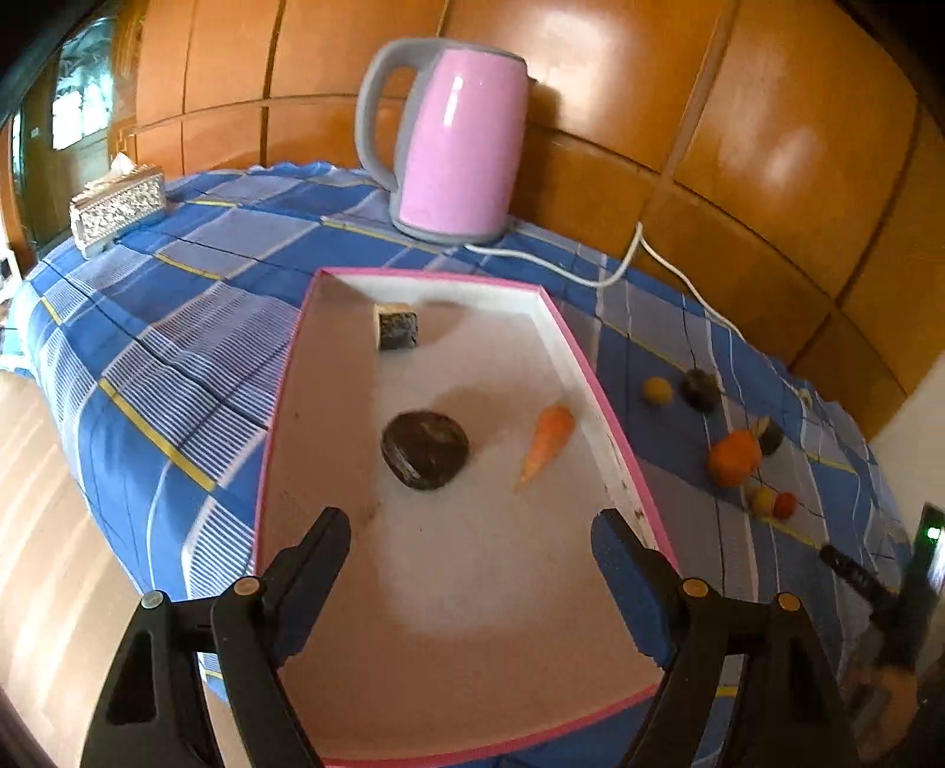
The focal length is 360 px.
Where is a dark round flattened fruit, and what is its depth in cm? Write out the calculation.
Position in the image: (424, 451)
Edge pixels: (398, 415), (450, 480)
Size in the image = sqrt((450 - 398)^2 + (480 - 415)^2) = 83 px
Real size ≈ 4.2 cm
Depth = focal length * real size / size in the image = 360 * 4.2 / 83 = 18.2 cm
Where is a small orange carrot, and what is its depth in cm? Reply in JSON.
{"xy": [548, 443], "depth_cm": 20.2}
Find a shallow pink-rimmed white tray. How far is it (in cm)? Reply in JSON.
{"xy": [592, 388], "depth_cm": 22.7}
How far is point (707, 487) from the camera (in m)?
0.238
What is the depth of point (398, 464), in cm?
16.9
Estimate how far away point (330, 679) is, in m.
0.112
